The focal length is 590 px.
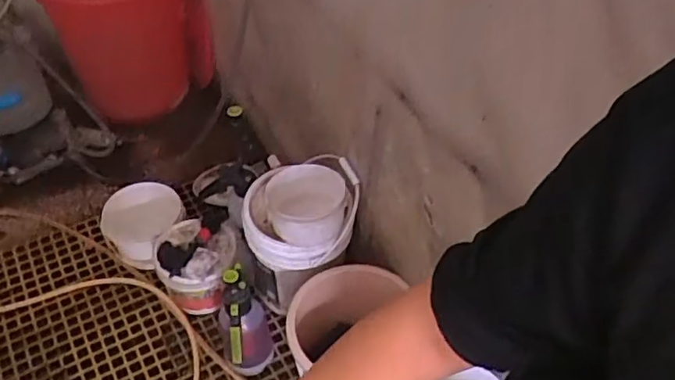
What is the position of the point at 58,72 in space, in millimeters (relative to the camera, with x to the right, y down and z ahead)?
(-1020, -429, 2152)

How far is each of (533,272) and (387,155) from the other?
99.6 cm

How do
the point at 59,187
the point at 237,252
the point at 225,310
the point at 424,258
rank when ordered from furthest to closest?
the point at 59,187
the point at 237,252
the point at 225,310
the point at 424,258

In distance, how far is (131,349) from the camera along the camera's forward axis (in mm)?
1670

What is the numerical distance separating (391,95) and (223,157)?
3.830 ft

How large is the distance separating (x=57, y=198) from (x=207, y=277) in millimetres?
803

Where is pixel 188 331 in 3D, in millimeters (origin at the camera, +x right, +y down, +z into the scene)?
(-431, 410, 1706)

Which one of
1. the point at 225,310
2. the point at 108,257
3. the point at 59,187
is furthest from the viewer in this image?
the point at 59,187

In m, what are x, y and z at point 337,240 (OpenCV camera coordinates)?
(0.001, 0.125, 1.465)

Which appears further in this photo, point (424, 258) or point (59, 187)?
point (59, 187)

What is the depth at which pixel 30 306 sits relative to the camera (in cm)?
174.2

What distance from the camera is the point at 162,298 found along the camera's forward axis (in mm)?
1758

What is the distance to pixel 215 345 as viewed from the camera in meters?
1.673

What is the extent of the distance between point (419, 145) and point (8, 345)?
1.303m

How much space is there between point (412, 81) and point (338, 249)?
1.938 feet

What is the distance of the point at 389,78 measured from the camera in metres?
1.170

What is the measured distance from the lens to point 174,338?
1.691 m

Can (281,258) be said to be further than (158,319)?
No

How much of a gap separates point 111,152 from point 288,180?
3.470ft

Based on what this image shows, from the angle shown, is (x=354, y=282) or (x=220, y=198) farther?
(x=220, y=198)

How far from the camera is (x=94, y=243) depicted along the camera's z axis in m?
1.905

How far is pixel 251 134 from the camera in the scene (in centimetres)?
222.1

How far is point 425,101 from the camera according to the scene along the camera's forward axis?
1.073 metres
